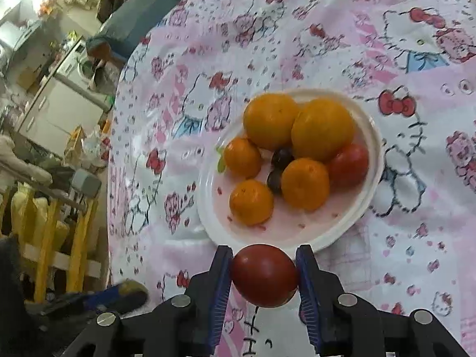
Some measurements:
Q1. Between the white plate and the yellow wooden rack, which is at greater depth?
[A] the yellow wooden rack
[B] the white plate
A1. [A]

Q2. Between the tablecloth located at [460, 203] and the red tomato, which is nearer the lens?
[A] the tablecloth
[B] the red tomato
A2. [B]

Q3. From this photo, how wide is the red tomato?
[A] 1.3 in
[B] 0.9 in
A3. [A]

